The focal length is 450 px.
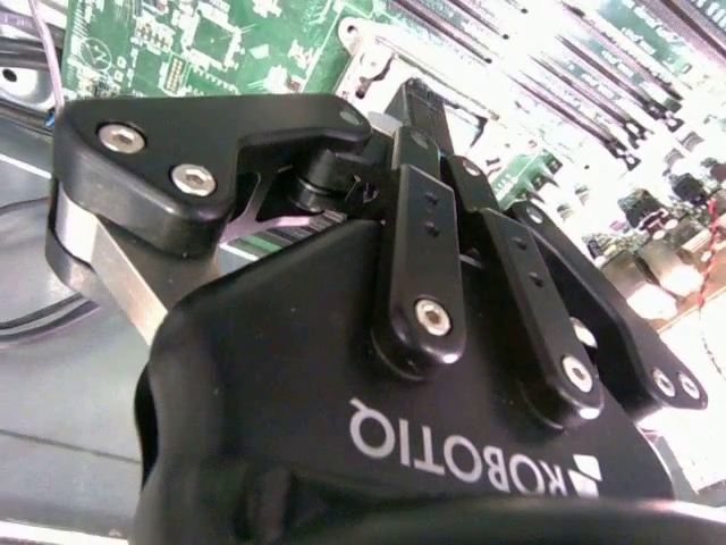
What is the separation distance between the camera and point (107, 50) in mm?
177

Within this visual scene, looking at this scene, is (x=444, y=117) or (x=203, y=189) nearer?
(x=203, y=189)

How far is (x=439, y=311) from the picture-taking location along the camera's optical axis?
0.066 m

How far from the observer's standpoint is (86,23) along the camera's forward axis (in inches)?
6.70

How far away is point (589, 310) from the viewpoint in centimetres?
9.8

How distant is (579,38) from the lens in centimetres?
17.2

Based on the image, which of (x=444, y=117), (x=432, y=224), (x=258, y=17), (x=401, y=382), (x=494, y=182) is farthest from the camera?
(x=494, y=182)

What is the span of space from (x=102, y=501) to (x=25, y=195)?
0.135m

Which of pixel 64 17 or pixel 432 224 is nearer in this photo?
pixel 432 224

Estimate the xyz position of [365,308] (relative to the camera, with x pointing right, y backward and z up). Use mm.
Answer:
(1, -68, -6)

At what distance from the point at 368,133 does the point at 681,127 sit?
0.148 m

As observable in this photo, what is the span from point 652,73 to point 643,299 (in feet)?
0.365

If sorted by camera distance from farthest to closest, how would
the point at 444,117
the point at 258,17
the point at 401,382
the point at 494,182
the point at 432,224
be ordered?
the point at 494,182 > the point at 258,17 > the point at 444,117 > the point at 432,224 > the point at 401,382

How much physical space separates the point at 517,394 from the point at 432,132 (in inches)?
3.11

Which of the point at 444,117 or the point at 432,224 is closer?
the point at 432,224

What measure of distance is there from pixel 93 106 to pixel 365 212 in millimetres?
54

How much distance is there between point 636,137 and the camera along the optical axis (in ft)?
0.632

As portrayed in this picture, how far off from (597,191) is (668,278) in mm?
59

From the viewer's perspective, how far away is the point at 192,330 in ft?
0.178

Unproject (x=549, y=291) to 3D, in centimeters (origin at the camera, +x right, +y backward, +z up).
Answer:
(3.4, -8.3, -0.4)

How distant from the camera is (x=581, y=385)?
67 mm

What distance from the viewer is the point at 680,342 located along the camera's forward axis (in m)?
0.230

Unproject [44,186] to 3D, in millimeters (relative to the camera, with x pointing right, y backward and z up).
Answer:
(-143, -201, 38)
